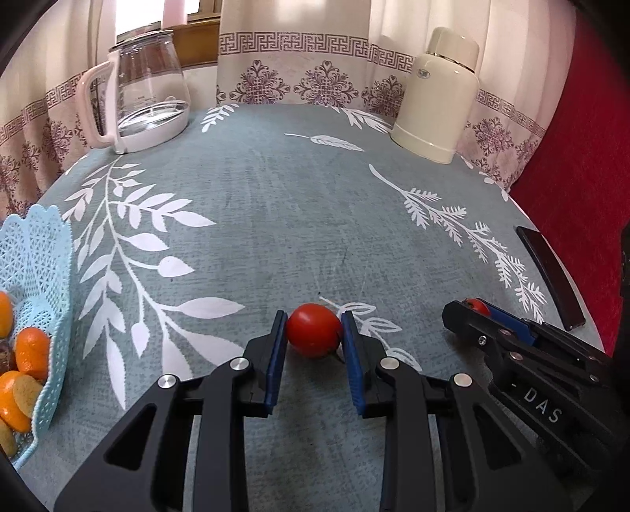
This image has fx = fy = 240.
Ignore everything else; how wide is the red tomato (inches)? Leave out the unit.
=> 1.1
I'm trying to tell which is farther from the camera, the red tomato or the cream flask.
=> cream flask
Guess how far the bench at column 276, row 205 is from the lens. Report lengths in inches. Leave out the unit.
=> 8.1
